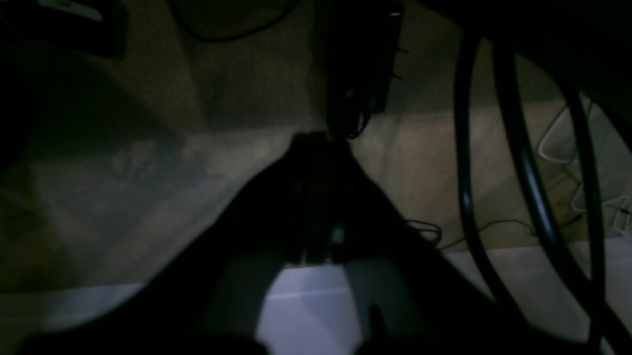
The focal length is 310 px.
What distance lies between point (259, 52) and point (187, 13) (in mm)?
109

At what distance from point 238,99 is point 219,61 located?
66 millimetres

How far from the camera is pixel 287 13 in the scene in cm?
43.2

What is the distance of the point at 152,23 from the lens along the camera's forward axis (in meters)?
0.43

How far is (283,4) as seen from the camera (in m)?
0.42

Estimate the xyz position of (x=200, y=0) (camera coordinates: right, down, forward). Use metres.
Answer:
(-0.157, -0.242, 0.416)

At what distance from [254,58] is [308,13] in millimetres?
105

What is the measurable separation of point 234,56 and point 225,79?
4.1 cm

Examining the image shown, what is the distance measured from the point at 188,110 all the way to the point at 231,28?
0.16 meters

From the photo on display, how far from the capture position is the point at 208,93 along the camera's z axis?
0.51 metres

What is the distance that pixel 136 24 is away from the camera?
432 mm

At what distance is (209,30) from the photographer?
0.44 meters

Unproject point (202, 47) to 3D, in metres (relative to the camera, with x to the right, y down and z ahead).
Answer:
(-0.170, -0.194, 0.456)

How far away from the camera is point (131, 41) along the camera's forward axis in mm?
447

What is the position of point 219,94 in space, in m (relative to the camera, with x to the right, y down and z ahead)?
(-0.159, -0.137, 0.508)

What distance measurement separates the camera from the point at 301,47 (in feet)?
1.52

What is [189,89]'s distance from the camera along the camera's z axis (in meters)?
0.50
